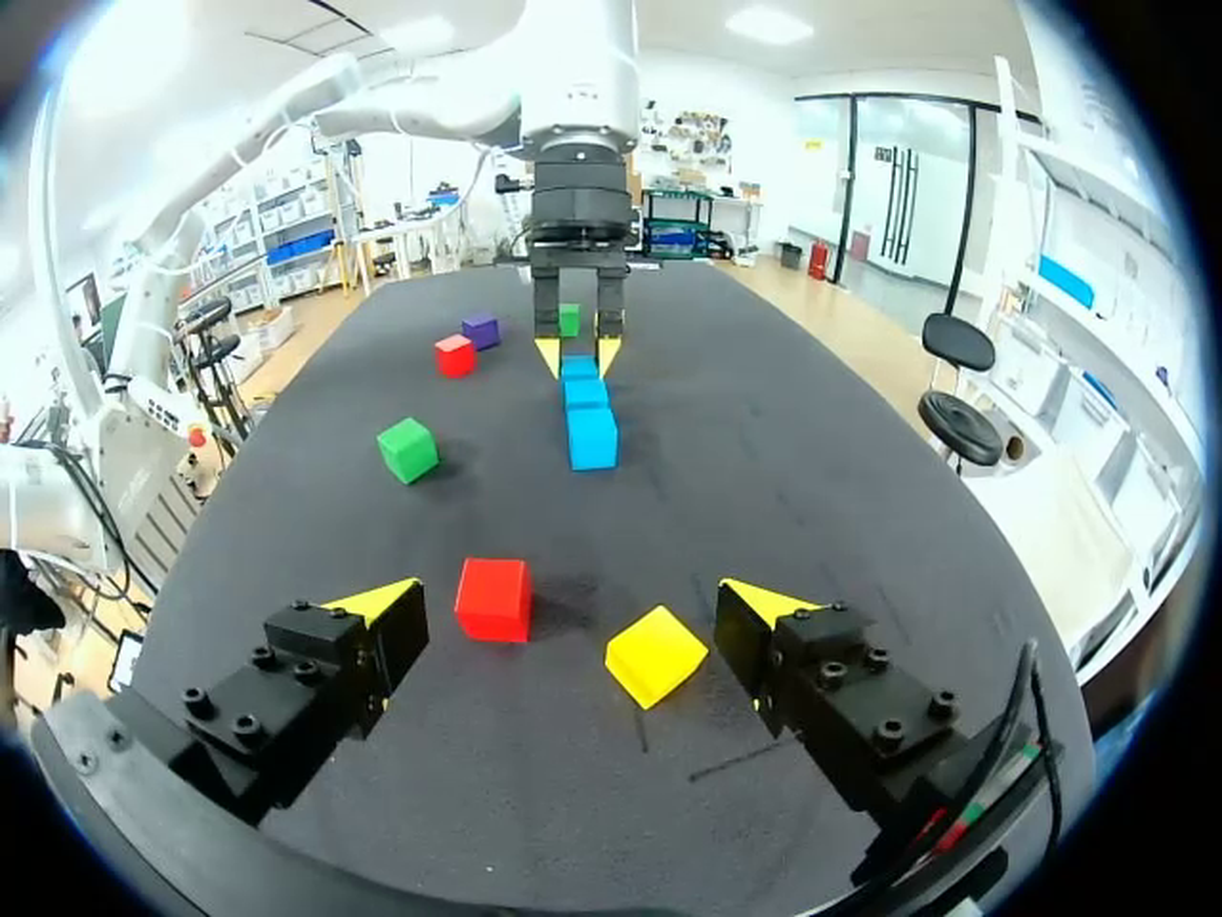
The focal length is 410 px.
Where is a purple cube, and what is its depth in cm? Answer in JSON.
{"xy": [482, 329], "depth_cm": 41.5}
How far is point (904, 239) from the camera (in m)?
2.67
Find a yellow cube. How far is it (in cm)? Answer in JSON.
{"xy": [655, 654], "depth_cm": 14.4}
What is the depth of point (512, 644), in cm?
17.6
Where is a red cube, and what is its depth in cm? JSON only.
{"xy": [493, 587], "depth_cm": 17.0}
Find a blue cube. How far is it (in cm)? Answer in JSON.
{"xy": [592, 425], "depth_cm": 26.5}
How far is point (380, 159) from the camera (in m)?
3.01
